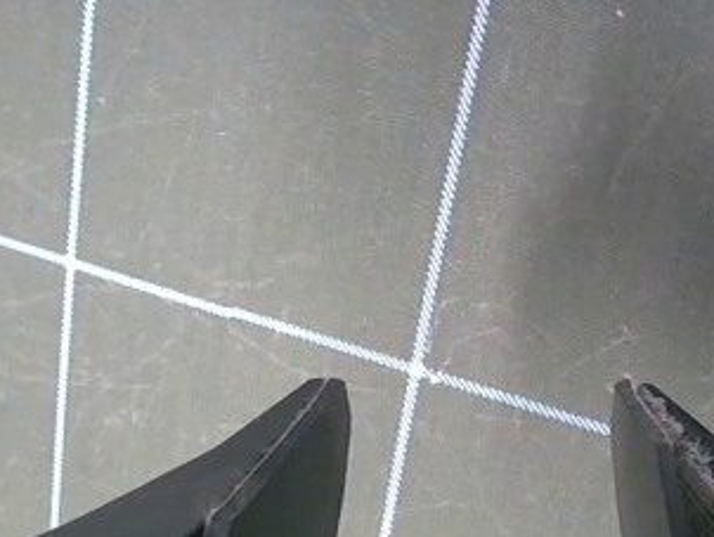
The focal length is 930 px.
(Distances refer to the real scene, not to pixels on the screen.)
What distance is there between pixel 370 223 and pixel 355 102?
0.097 feet

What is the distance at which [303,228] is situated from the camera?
0.792 feet

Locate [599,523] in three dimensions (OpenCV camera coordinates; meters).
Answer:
(0.059, 0.062, 0.219)

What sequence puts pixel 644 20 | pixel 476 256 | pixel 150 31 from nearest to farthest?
pixel 644 20
pixel 476 256
pixel 150 31

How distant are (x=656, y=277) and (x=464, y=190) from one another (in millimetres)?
50

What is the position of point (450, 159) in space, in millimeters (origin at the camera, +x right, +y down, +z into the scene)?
(22, -26, 220)

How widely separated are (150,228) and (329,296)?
5.7 centimetres

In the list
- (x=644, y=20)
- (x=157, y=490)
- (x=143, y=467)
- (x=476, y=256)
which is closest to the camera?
(x=157, y=490)

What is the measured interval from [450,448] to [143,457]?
0.321 feet

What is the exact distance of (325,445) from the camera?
131 mm

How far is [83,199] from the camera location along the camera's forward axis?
0.272 metres

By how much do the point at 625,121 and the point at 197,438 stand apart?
0.149m

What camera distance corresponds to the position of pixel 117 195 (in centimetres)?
26.7

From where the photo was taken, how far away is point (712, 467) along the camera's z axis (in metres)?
0.101

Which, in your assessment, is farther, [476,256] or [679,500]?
[476,256]

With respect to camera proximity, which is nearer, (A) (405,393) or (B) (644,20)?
(B) (644,20)

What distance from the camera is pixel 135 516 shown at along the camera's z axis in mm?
91

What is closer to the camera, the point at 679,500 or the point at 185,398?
the point at 679,500

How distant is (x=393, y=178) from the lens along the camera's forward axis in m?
0.227

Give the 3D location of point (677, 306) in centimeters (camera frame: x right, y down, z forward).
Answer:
(7.2, 0.8, 20.1)

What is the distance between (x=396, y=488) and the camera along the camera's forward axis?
24.3 cm

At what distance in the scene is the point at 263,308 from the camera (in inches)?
9.90

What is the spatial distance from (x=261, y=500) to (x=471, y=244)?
0.132 m
